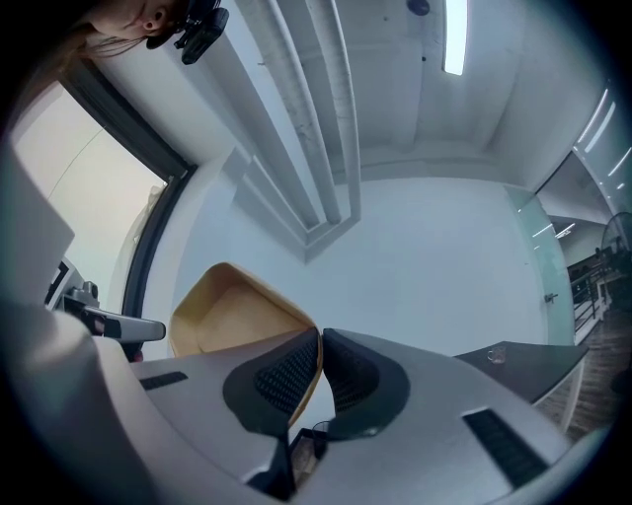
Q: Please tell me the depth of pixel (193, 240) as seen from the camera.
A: 0.37 m
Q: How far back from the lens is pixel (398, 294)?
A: 1.18 m
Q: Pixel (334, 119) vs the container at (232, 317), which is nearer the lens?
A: The container at (232, 317)
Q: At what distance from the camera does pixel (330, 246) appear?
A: 1.53 m
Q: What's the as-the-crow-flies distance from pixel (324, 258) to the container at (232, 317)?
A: 1.36 m
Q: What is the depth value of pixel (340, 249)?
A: 1.49 m
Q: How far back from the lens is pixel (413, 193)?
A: 1.49 m
